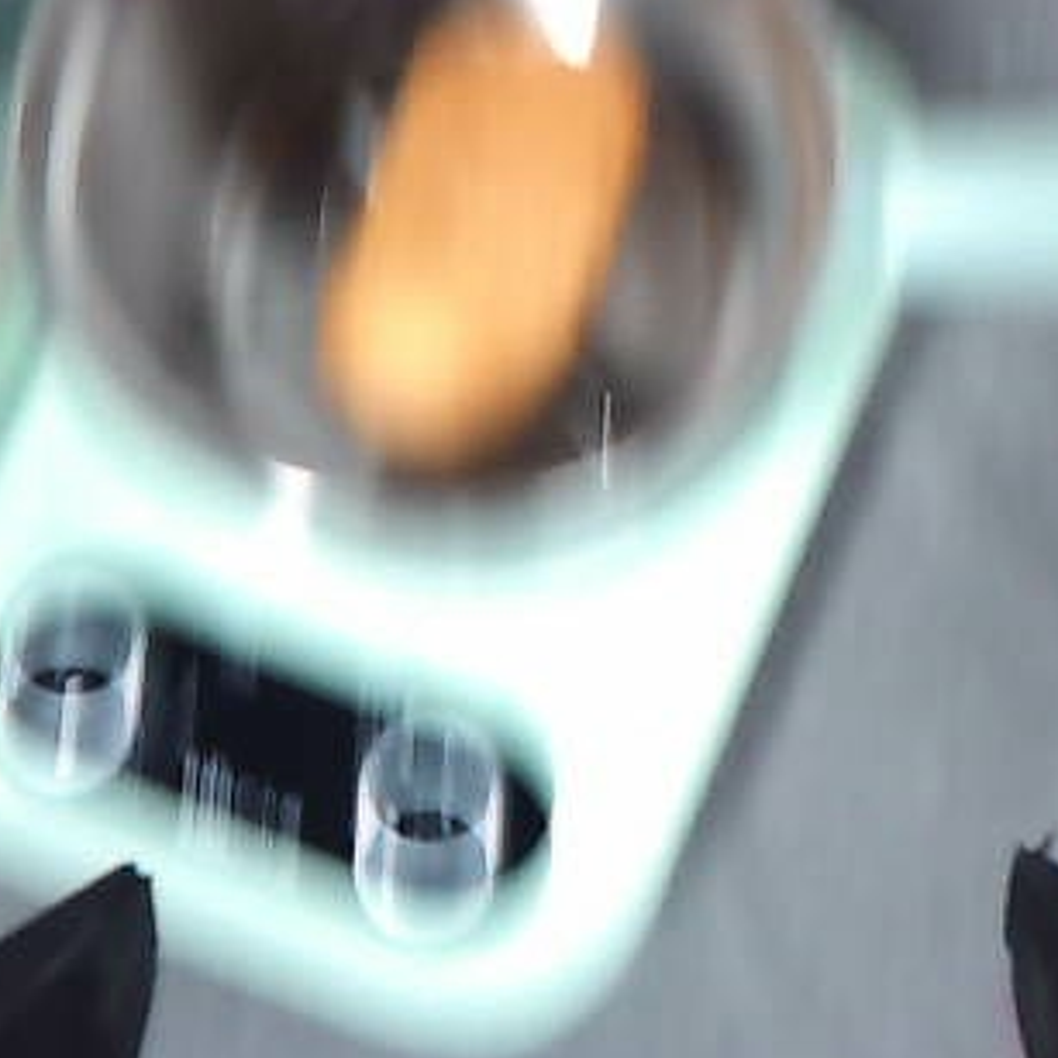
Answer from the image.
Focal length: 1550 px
Input: Tell me how wide the brown potato at column 470, row 270 is. In millimetres, please. Return JSON.
Output: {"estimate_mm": 48}
Input: Whats the length of the brown potato at column 470, row 270
In millimetres, please. Return JSON.
Output: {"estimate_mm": 86}
